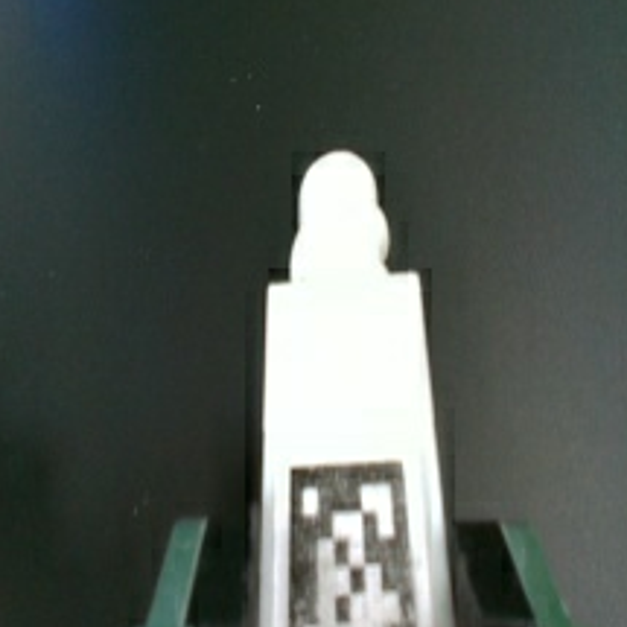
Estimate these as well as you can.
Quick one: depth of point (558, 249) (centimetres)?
12.7 centimetres
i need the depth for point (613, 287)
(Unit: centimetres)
12.1 centimetres
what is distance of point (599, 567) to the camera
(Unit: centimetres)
9.9 centimetres
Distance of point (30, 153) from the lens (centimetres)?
15.6 centimetres
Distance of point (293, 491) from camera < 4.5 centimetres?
no
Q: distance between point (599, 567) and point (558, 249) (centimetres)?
5.0 centimetres
